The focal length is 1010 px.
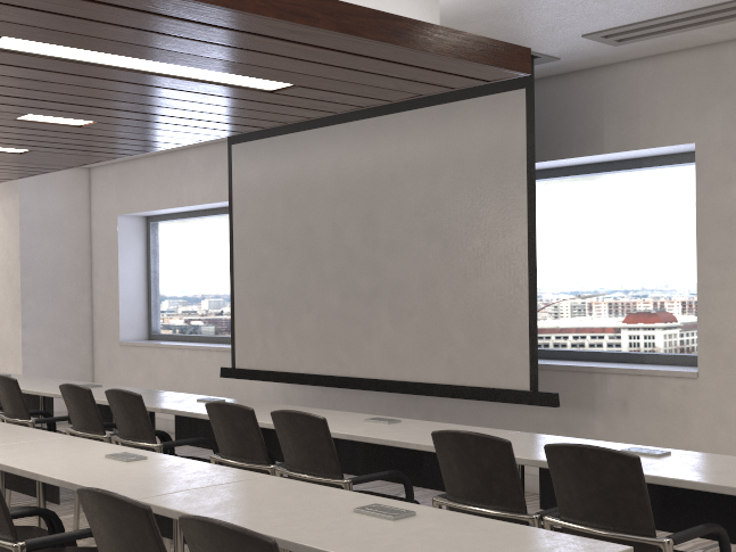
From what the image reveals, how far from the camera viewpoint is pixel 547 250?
761 centimetres

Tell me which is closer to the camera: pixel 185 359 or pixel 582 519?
pixel 582 519

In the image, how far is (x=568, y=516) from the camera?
3522mm

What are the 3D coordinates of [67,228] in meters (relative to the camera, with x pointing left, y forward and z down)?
(3.45, 11.55, -0.55)

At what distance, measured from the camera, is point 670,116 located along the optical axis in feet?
21.1

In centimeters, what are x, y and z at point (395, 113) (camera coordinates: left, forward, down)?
(-20, 728, -117)

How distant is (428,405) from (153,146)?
9.54 ft

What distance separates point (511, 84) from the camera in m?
6.53

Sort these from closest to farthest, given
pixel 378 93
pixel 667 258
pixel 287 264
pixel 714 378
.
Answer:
pixel 378 93 → pixel 714 378 → pixel 667 258 → pixel 287 264

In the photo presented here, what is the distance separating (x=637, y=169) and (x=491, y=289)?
1.39 m

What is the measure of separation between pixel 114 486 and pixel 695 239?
4558 millimetres

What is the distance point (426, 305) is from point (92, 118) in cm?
261

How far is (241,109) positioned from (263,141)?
9.26ft

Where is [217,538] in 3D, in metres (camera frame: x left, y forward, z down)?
(0.35, 2.32, 0.61)

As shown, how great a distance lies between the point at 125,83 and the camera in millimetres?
4811

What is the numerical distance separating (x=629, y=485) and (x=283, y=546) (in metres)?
1.21

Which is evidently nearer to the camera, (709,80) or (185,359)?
(709,80)

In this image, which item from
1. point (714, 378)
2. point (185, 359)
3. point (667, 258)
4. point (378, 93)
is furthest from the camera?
point (185, 359)

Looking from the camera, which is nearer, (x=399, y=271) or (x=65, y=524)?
(x=65, y=524)

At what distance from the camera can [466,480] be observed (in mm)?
3789

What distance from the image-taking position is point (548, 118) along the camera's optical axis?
7.09 meters

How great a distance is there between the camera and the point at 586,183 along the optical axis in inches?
290

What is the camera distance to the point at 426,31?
14.0 ft
